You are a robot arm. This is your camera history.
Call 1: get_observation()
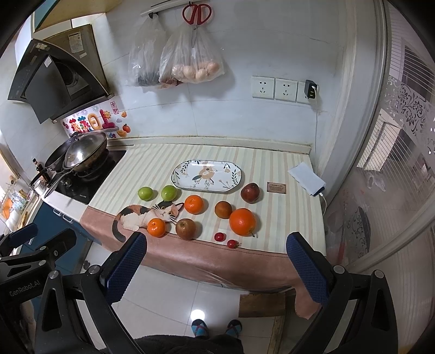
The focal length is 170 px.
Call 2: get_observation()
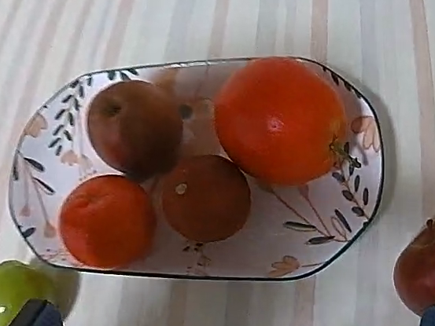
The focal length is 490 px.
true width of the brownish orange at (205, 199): 0.05 meters
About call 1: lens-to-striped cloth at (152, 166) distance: 0.77 meters
